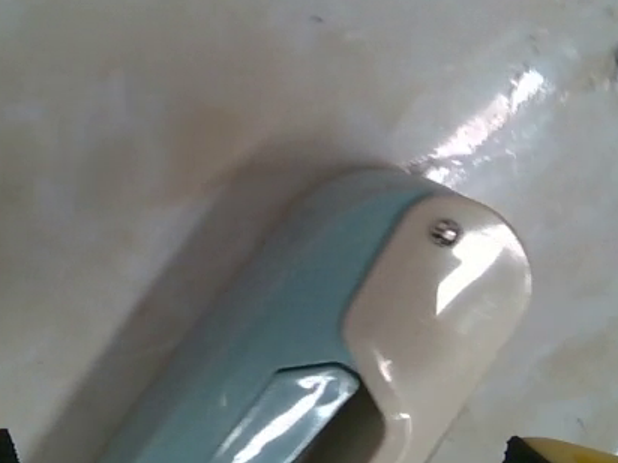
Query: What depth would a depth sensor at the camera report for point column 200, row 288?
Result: Approx. 15.5 centimetres.
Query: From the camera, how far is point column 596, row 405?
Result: Approx. 19.7 centimetres.
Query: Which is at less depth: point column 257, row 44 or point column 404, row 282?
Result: Point column 404, row 282.
